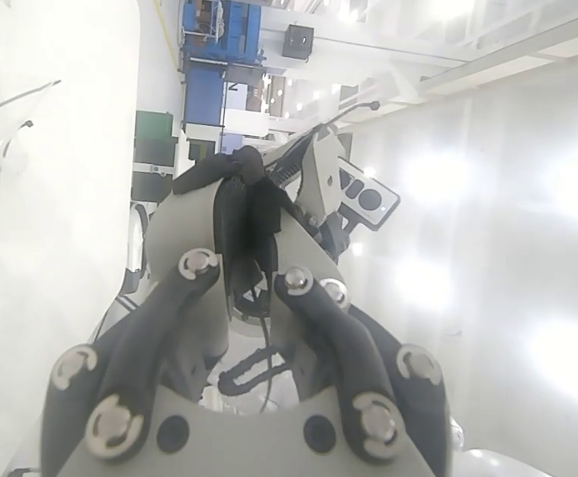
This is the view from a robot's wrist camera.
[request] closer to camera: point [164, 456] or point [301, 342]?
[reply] point [164, 456]
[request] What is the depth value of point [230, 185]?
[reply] approximately 12 cm
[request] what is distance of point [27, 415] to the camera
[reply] approximately 36 cm
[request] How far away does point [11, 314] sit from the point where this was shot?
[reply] approximately 29 cm
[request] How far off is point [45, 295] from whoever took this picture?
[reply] approximately 36 cm
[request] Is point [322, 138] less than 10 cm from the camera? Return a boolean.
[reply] false
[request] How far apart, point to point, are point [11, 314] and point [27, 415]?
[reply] approximately 13 cm
